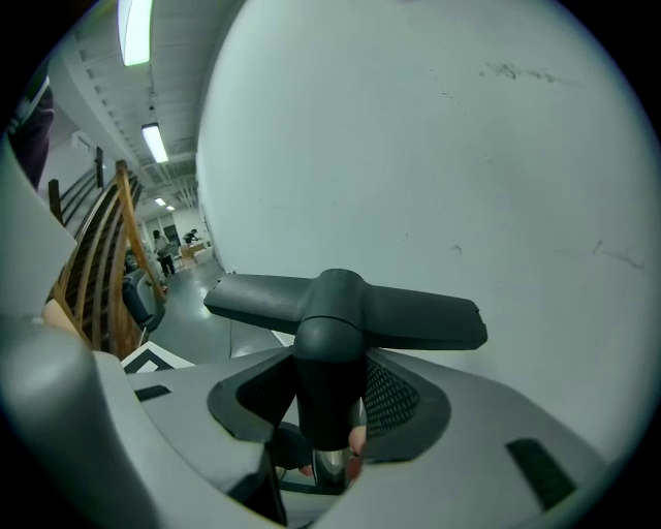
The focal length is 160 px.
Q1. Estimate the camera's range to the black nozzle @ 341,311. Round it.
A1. Measured from the camera, the black nozzle @ 341,311 is 9 cm away.

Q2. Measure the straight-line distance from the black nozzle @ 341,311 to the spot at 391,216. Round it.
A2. In the real scene, the black nozzle @ 341,311 and the spot at 391,216 are separated by 15 cm, point to point.

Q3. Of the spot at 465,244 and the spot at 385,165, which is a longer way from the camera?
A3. Between the spot at 465,244 and the spot at 385,165, the greater distance from the camera belongs to the spot at 385,165.

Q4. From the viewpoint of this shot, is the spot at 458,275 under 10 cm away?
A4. No

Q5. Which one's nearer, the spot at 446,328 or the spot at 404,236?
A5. Of the spot at 446,328 and the spot at 404,236, nearest the camera position is the spot at 446,328.

